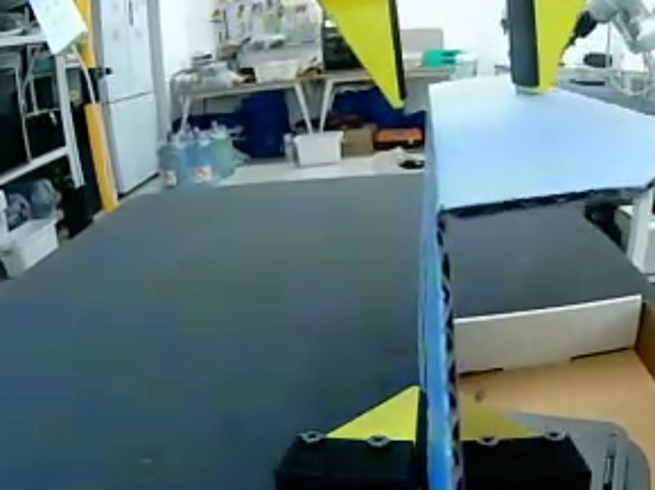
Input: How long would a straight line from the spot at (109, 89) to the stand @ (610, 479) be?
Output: 431.3 cm
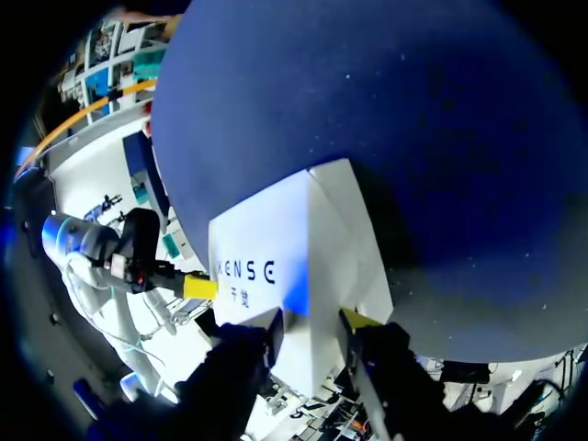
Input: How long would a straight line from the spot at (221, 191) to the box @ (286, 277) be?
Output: 21.5 cm
